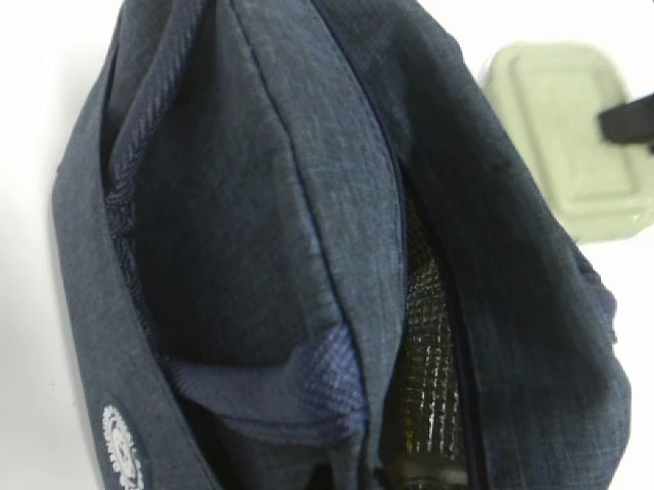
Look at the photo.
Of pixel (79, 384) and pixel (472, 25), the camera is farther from pixel (472, 25).
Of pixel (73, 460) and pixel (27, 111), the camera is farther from pixel (27, 111).
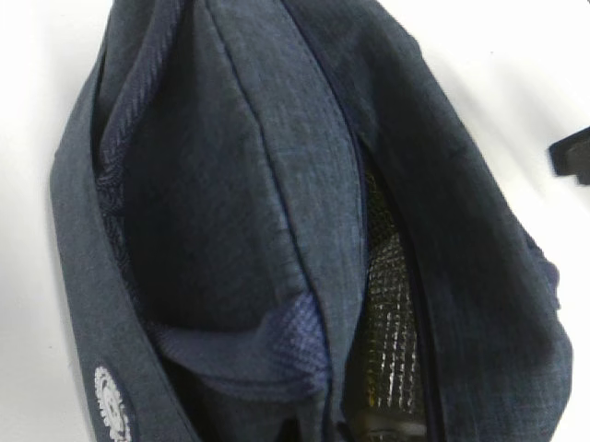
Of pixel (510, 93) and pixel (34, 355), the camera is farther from pixel (510, 93).
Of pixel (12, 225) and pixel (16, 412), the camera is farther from pixel (12, 225).
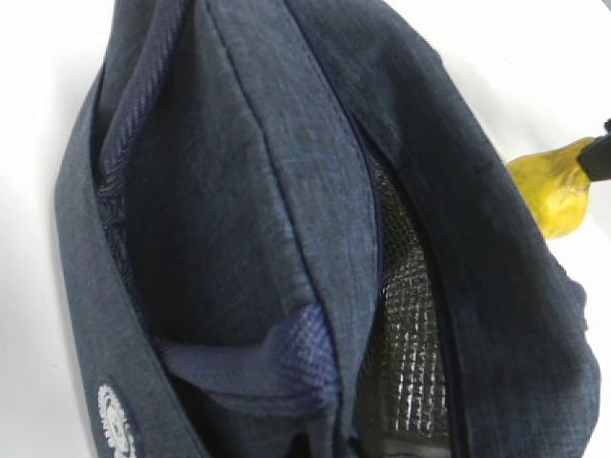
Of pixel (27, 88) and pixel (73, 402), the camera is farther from pixel (27, 88).
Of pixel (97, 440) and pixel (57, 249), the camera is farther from pixel (57, 249).
